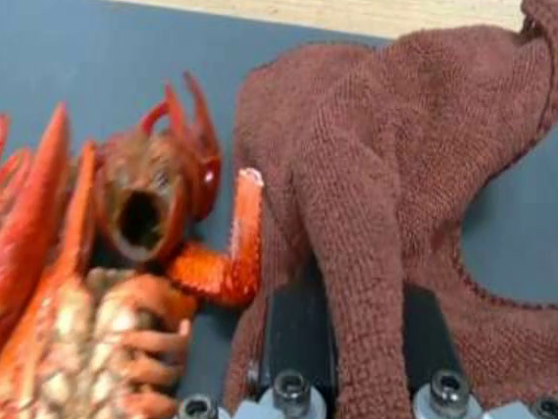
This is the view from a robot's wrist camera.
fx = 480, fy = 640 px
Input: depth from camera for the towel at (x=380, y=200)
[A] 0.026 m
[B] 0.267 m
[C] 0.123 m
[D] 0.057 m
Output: [C]
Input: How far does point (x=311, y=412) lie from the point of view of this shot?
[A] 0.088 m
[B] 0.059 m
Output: [A]
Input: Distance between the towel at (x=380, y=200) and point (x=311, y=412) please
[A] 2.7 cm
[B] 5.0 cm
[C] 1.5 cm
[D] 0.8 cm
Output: [B]
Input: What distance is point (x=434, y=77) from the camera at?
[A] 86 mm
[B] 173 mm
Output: [B]
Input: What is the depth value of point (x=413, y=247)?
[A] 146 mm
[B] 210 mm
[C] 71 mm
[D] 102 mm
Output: [A]
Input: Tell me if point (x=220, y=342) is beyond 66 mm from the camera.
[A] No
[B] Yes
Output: [B]
